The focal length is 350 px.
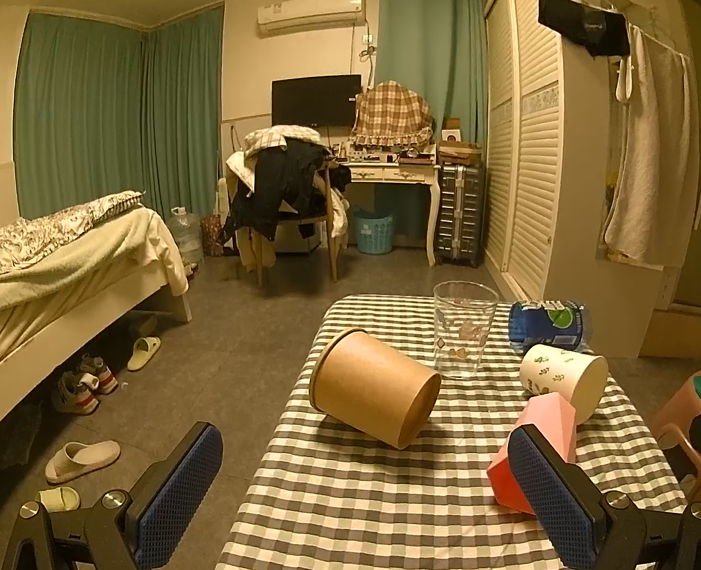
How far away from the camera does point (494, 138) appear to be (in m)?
2.130

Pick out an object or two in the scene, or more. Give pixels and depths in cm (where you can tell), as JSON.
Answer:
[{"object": "checked table", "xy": [377, 532], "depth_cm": 19.1}, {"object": "clear glass cup", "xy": [461, 335]}, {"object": "white patterned paper cup", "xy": [564, 377], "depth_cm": 26.6}, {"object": "bed", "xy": [39, 289]}, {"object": "brown paper cup", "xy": [375, 386], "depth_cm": 25.4}, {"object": "blue-labelled plastic bottle", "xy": [546, 325], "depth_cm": 37.8}]

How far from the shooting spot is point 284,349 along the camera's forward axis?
54.05 inches

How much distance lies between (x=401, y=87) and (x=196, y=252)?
1996 millimetres

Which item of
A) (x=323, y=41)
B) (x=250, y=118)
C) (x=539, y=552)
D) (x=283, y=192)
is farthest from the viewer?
(x=250, y=118)

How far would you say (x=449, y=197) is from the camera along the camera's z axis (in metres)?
2.186

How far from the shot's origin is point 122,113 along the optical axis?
97.58 inches

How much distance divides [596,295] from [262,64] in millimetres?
2904

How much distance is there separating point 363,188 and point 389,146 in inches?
16.87

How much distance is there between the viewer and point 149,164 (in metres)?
2.955

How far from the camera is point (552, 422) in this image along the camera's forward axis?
213mm

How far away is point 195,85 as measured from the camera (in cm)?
264.9

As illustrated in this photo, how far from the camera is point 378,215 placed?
2.543 meters

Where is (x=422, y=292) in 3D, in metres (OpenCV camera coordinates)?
(0.400, 0.041, 1.915)

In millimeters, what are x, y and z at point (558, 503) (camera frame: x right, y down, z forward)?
(53, 54, 64)

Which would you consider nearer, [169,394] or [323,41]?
[169,394]

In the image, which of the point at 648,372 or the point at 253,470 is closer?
the point at 253,470

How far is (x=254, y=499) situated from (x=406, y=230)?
253.6 cm
